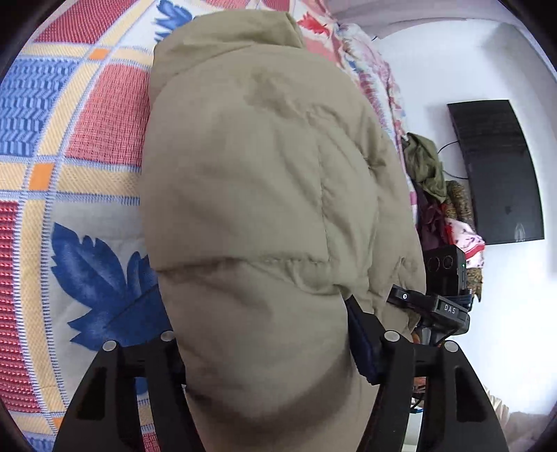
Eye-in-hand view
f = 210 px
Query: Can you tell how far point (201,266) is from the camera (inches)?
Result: 2.9 in
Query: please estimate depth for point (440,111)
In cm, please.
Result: 76.9 cm
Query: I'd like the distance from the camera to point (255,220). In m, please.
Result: 0.076 m
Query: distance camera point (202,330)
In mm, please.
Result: 69 mm
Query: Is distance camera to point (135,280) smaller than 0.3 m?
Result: Yes
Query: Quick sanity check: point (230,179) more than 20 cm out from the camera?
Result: No
